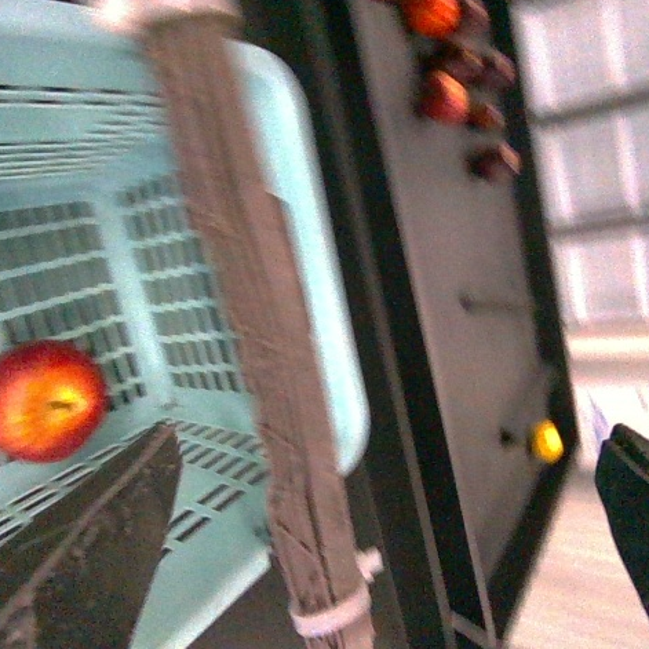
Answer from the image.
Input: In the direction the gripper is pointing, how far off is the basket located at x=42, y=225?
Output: 313 mm
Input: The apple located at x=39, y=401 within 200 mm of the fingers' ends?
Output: no
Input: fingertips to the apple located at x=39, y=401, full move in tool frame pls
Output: left 201 mm, down 151 mm and forward 203 mm
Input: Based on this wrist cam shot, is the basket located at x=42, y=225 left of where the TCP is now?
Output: yes
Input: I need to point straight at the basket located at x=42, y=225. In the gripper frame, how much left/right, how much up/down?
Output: left 230 mm and down 71 mm
